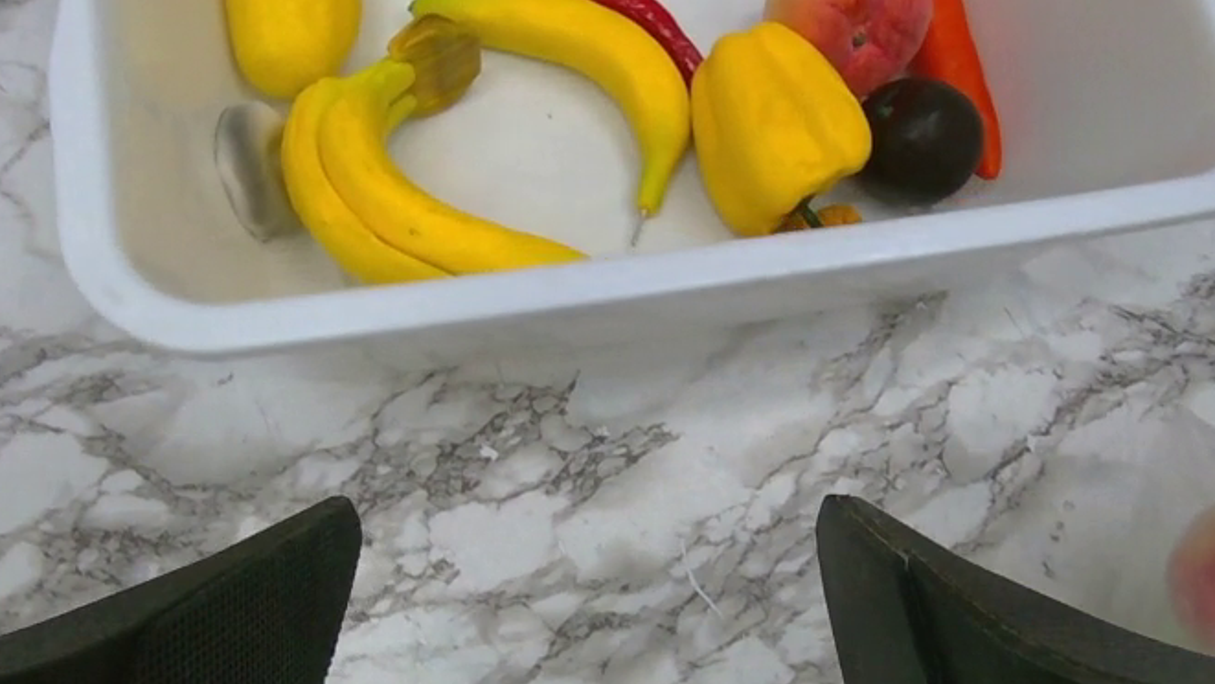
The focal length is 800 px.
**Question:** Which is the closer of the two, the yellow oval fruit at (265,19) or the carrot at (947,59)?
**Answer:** the yellow oval fruit

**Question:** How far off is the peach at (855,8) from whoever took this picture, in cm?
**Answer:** 37.8 centimeters

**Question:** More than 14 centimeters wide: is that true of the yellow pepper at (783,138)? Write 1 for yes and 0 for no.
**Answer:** 0

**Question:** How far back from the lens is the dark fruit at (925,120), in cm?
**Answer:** 37.7 centimeters

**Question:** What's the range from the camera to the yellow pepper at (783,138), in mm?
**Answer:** 354 millimeters

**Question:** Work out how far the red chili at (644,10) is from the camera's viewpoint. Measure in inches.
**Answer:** 15.7 inches

